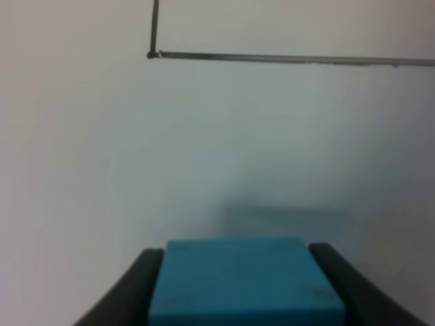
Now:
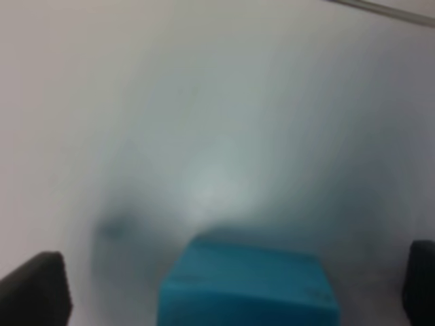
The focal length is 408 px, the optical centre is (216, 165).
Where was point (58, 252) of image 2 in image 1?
on the gripper
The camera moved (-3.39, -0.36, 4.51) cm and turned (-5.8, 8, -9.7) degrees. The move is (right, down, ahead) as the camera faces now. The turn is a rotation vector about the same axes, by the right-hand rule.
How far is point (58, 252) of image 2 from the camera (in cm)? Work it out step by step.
Same point in image 1: it moves with the camera, so can't triangulate
Estimated depth ≈ 11.5 cm
